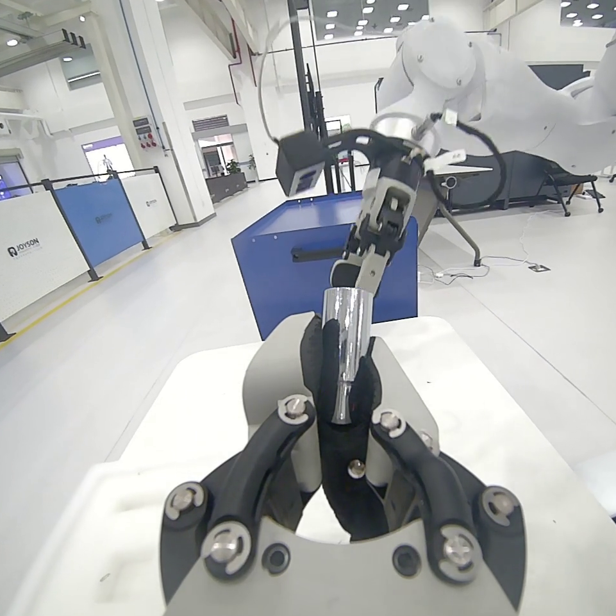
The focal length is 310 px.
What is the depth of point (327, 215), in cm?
83.0
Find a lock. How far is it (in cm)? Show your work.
Location: (345, 319)
Opposite edges: (341, 424), (348, 287)
Apparent size = √((348 − 341)² + (424 − 287)²) = 137 px
Actual size ≈ 5.5 cm
Distance from the camera = focal length × actual size ÷ apparent size = 310 × 5.5 ÷ 137 = 12.4 cm
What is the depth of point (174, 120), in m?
4.801
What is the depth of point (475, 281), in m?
2.313
